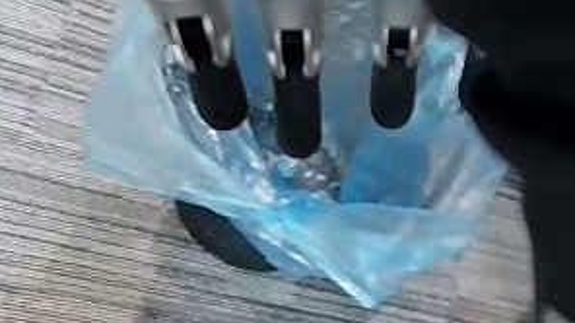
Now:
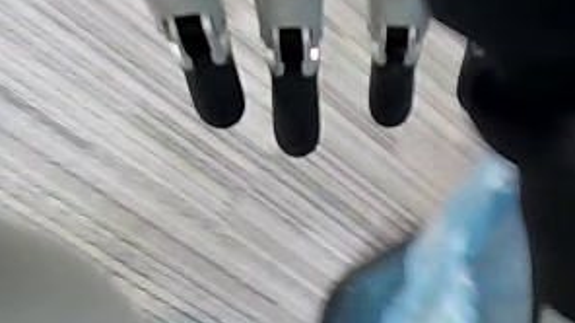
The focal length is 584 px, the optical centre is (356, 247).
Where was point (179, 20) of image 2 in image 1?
on the gripper
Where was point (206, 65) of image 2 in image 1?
on the gripper
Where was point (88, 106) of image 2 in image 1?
out of view
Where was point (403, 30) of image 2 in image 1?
on the gripper
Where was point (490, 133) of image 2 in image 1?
on the gripper
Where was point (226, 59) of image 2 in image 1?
on the gripper
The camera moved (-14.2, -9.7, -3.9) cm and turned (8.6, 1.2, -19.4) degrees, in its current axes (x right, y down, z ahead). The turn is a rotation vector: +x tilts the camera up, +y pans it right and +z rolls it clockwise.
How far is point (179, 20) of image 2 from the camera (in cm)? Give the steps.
Same point in image 1: it moves with the camera, so can't triangulate
Depth by eye ≈ 13.1 cm
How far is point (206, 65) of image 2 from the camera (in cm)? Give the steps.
Same point in image 1: it moves with the camera, so can't triangulate
Depth by eye ≈ 14.5 cm
